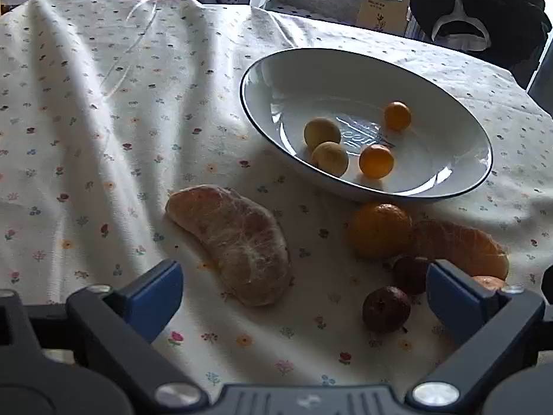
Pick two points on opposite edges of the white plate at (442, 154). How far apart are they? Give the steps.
Real span ≈ 20.2 cm
Opposite edges: (240, 84), (488, 173)
Span in pixels = sqrt((488 - 240)^2 + (173 - 84)^2) = 263 px
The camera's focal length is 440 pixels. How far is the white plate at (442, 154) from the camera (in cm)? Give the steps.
Depth = focal length * real span / span in pixels = 440 * 20.2 / 263 = 33.8 cm
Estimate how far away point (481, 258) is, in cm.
27.3
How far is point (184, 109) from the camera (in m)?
0.36
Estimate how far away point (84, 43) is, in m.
0.41
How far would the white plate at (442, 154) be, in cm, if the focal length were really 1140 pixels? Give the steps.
Depth = focal length * real span / span in pixels = 1140 * 20.2 / 263 = 87.6 cm
